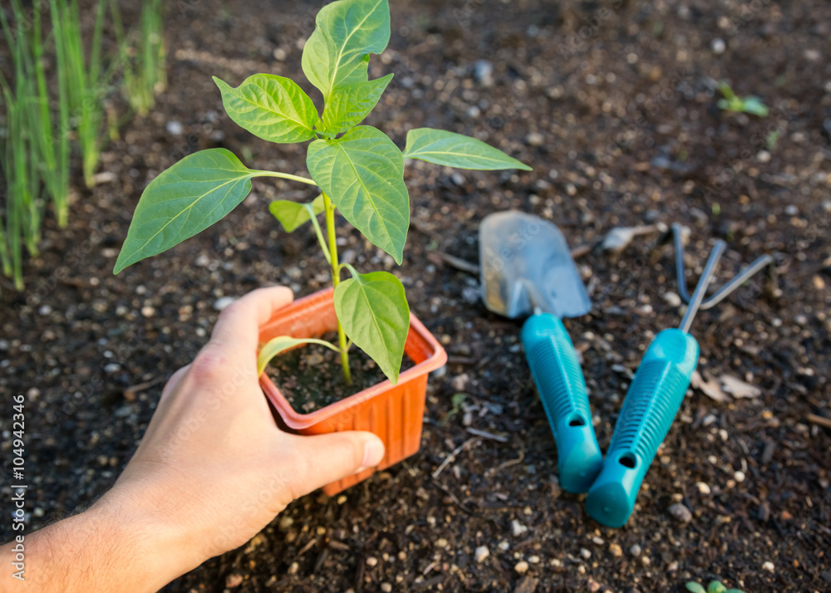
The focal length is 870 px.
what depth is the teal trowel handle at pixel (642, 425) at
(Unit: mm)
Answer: approximately 526 mm
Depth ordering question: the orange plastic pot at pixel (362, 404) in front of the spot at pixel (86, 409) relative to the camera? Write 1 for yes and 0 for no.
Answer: 1
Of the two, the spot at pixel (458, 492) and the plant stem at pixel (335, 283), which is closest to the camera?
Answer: the plant stem at pixel (335, 283)
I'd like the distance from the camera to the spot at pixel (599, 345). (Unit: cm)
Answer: approximately 65 cm
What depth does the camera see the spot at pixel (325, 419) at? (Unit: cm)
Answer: approximately 49 cm
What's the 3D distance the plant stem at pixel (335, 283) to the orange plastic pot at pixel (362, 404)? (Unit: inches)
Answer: approximately 3 in
